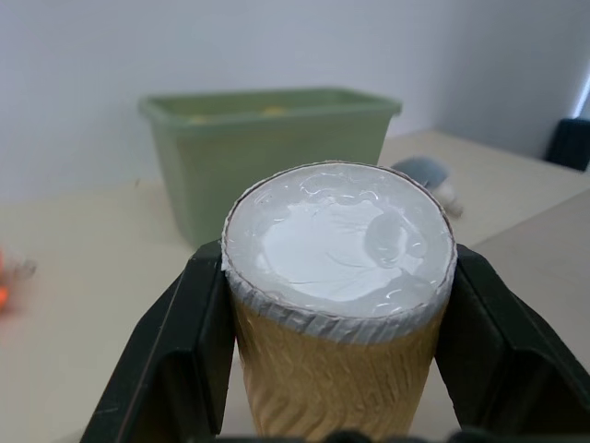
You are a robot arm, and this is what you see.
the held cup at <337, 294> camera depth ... 0.065 m.
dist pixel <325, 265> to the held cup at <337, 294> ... 0.008 m.
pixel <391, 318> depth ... 0.061 m.
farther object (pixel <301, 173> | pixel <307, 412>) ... Pixel <301, 173>.
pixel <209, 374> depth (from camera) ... 0.060 m.
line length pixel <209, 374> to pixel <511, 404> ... 0.052 m.
